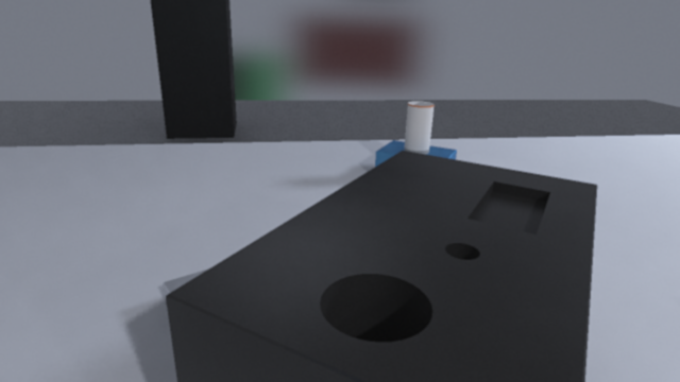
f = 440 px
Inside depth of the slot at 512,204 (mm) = 4mm
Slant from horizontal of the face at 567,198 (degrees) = 0°
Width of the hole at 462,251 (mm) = 10mm
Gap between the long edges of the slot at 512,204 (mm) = 21mm
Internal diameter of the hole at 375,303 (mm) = 25mm
